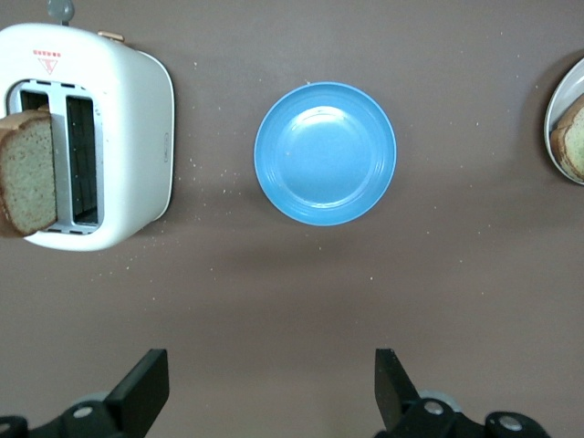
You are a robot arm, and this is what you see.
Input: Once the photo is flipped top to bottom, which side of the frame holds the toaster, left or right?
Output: left
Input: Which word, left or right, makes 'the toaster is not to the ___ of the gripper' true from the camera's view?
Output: right
